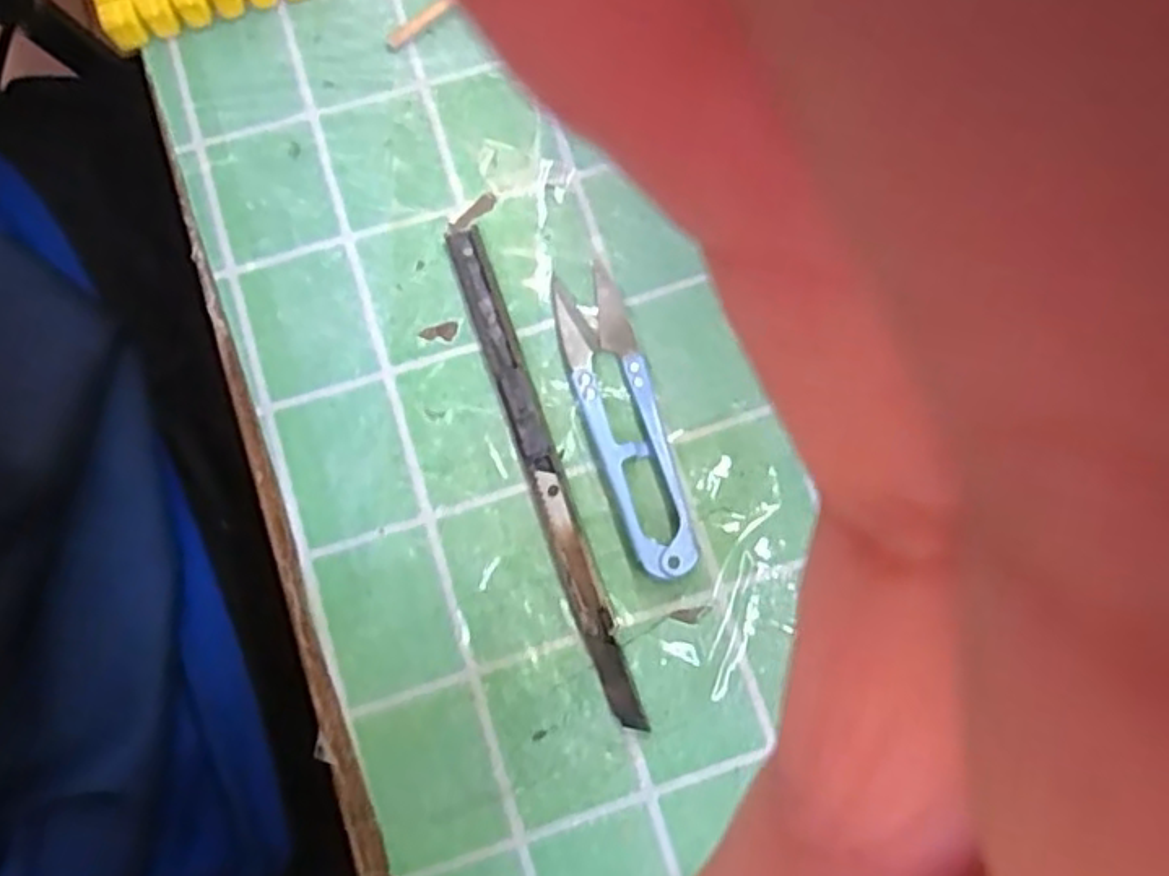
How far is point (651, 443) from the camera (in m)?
0.285
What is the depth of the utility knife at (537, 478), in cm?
28.7
